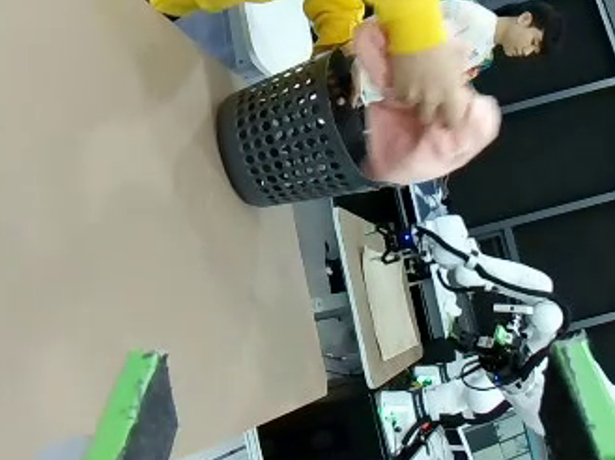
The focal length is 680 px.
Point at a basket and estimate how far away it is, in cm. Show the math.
Location: (292, 129)
Edge pixels: (277, 75), (307, 198)
Size in the image = √((307 − 277)² + (198 − 75)²) = 127 px
Physical size ≈ 19.6 cm
Depth = focal length × physical size ÷ size in the image = 680 × 19.6 ÷ 127 = 104.9 cm
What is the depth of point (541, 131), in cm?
451.0
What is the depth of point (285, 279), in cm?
116.1
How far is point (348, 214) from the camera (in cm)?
224.1
